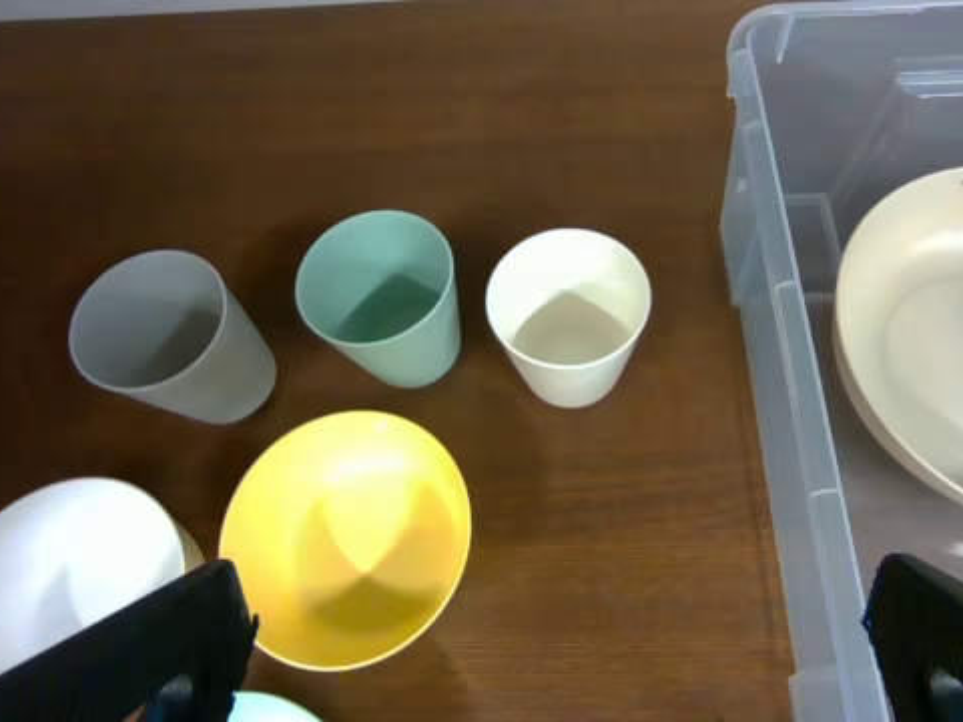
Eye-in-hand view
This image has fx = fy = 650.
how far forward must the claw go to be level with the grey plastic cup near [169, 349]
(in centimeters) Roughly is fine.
25
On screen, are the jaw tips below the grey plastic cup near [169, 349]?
yes
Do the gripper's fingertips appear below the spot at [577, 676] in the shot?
no
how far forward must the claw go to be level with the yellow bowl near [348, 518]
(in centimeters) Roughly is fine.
21
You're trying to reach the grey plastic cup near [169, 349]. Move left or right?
left
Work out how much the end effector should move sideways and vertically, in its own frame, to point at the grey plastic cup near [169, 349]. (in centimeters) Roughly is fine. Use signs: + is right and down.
(-22, 8)
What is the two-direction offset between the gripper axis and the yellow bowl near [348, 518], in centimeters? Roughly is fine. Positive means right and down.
(-12, 16)
